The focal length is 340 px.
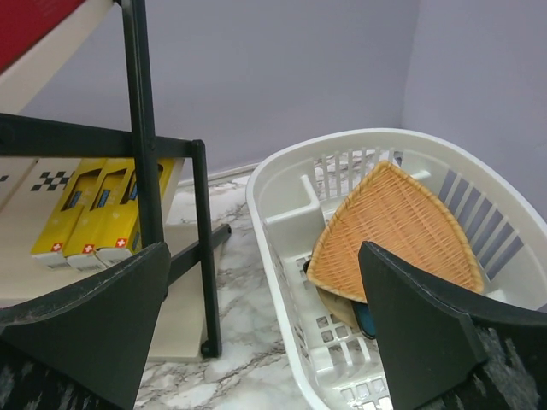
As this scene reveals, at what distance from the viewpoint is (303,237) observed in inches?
22.01

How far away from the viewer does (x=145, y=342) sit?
0.122m

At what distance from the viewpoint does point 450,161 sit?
49.2 cm

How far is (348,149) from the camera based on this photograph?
548 mm

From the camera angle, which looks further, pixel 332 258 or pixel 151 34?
pixel 151 34

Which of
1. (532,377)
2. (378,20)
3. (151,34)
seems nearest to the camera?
(532,377)

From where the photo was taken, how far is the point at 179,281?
22.51 inches

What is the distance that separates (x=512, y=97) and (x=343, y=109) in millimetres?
331

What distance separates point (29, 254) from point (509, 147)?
2.062 ft

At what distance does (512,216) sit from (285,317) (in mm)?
315

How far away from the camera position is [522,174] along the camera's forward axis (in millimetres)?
453

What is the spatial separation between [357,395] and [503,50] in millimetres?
490

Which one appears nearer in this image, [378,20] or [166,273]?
[166,273]

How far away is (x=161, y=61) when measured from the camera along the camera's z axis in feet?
1.858

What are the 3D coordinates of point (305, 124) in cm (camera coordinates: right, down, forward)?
(6.4, -17.8, 72.5)

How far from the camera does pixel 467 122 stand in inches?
21.15

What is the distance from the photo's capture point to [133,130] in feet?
1.039

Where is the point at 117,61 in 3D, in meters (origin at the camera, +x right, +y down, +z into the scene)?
(-0.264, -0.243, 0.554)

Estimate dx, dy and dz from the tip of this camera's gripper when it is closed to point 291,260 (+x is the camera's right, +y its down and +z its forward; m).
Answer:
(0.032, 0.073, 0.425)

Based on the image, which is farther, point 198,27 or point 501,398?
point 198,27

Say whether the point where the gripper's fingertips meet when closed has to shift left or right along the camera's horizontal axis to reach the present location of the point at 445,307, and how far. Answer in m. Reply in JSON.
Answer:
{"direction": "right", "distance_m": 0.045}

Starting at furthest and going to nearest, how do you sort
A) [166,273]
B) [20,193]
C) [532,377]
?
1. [20,193]
2. [166,273]
3. [532,377]

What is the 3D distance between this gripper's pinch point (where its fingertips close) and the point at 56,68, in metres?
0.215

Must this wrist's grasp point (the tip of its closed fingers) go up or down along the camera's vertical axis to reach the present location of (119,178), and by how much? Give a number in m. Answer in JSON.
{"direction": "up", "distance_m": 0.053}

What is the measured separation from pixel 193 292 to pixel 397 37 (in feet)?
1.911

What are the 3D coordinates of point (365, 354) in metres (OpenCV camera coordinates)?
(0.118, 0.193, 0.438)

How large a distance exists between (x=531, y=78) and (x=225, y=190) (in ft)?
1.772
